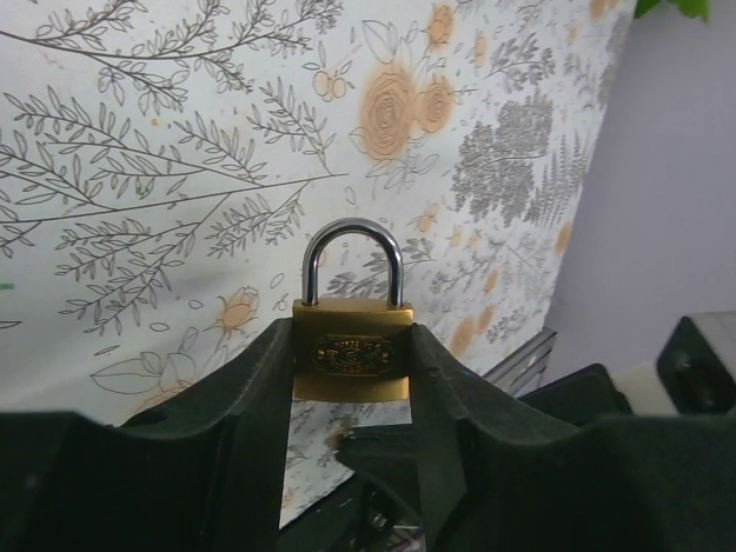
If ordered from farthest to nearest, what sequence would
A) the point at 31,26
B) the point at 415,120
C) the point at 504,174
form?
the point at 504,174 → the point at 415,120 → the point at 31,26

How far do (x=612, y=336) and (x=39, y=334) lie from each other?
23.18 inches

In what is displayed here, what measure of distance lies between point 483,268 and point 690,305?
0.961ft

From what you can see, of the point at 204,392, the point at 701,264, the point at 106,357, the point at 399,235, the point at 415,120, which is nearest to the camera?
the point at 204,392

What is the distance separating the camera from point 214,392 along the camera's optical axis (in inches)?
3.21

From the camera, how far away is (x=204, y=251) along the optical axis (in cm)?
16.9

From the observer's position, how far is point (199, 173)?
158 mm

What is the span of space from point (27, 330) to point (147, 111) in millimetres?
74

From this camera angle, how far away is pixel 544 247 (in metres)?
0.482

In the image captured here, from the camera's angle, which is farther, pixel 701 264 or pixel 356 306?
pixel 701 264

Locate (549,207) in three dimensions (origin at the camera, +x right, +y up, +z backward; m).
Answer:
(0.177, 0.067, -0.455)

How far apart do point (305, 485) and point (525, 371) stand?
562 millimetres

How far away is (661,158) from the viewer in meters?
0.496

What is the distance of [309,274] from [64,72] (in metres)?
0.084

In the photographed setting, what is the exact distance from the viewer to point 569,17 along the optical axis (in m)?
0.348

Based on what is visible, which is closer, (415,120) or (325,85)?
(325,85)

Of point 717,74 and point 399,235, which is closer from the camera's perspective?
point 399,235

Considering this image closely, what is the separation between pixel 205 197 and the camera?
0.534 ft

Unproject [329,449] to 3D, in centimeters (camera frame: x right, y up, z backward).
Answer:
(-2.4, -10.6, -28.0)

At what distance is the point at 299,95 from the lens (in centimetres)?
18.0

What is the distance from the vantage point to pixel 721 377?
6.90 inches

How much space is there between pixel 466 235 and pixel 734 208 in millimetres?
327

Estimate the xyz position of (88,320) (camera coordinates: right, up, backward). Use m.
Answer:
(-0.089, -0.014, -0.144)
